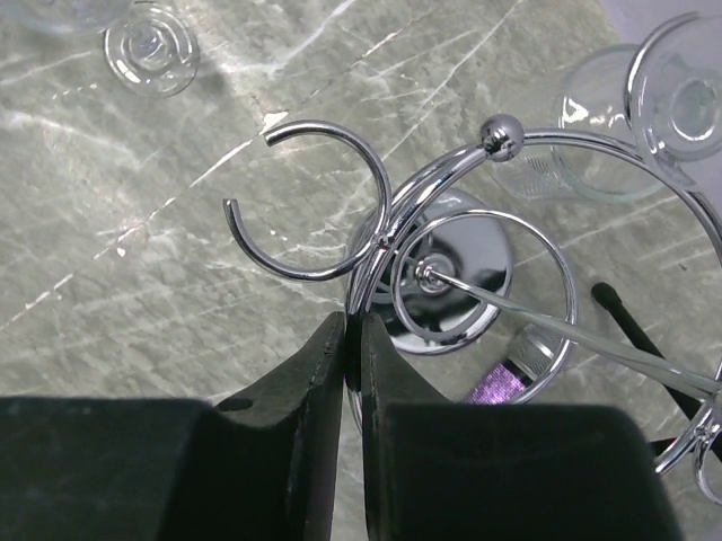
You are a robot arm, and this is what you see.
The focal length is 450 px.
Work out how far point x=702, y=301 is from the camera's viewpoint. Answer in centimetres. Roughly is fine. 43cm, roughly.
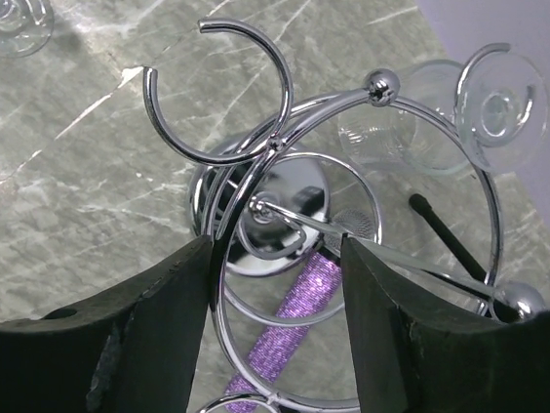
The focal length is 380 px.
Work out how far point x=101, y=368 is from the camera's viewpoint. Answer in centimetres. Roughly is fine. 6cm, roughly.
